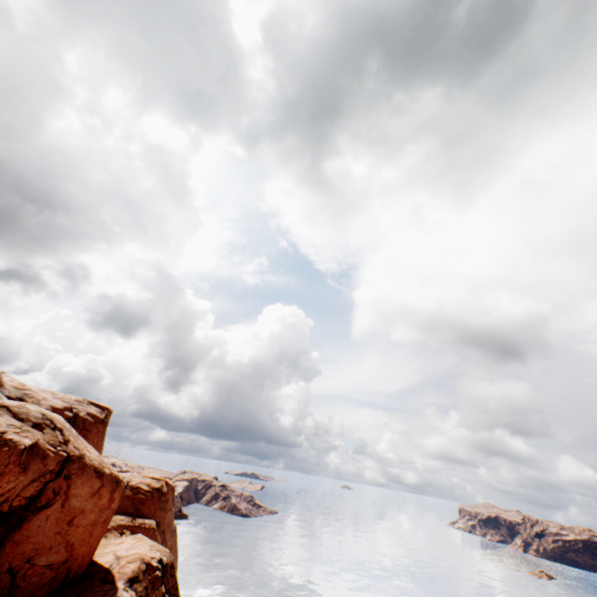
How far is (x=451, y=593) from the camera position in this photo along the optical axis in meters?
77.6

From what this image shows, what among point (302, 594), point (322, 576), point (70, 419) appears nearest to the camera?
point (70, 419)

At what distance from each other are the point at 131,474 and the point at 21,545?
94.1ft

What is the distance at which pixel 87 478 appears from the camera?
2650 centimetres

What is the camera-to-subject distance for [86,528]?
25734 millimetres

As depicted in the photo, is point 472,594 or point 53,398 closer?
point 53,398

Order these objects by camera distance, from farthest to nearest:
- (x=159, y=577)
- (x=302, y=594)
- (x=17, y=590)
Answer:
(x=302, y=594) → (x=159, y=577) → (x=17, y=590)

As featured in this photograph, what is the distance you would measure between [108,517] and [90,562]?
4039 mm

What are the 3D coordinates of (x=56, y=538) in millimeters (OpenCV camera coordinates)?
(-19234, 19086, 23719)

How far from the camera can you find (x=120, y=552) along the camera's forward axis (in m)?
28.5

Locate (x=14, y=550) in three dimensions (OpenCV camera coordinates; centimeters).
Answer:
(-2047, 1819, 2152)

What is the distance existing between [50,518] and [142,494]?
921 inches

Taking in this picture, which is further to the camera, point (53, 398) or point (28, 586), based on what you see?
point (53, 398)

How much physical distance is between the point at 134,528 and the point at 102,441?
13549 mm

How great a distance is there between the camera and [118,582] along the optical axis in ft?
81.9

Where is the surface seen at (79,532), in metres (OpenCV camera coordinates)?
(-18.46, 19.72, 25.19)

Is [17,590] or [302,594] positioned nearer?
[17,590]

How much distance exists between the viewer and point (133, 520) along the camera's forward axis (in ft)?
132

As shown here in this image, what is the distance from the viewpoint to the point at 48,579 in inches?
905

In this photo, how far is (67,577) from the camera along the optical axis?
79.5 ft

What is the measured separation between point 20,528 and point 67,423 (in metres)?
8.91

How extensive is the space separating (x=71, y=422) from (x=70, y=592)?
1449 centimetres

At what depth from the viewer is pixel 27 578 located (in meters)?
21.9
